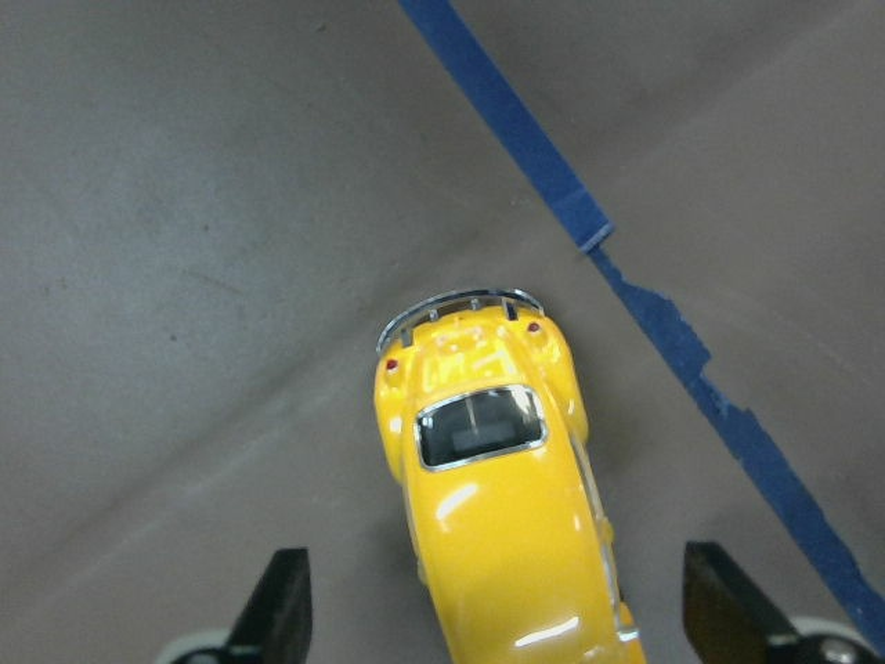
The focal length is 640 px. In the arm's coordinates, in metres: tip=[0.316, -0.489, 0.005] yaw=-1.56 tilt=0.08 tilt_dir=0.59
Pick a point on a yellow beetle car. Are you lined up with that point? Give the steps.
Yellow beetle car: at (480, 414)
Where the gripper would land: (492, 563)
Error right in the picture ≈ -0.002 m
Error up in the picture ≈ 0.041 m
Picture right, in the arm's axes = (cos(yaw), sin(yaw)) = (cos(-1.56), sin(-1.56)) = (0.011, -1.000)
Picture up, in the arm's axes = (-sin(yaw), cos(yaw)) = (1.000, 0.011)
Move = error right × picture right + error up × picture up = -0.002 × (0.011, -1.000) + 0.041 × (1.000, 0.011) = (0.041, 0.002) m
Target = tip + move = (0.316, -0.489) + (0.041, 0.002) = (0.357, -0.487) m
Length of the move = √(0.041² + 0.002²) = 0.041 m
Lined up (within 0.02 m)? 0.041 ≥ 0.02, so no
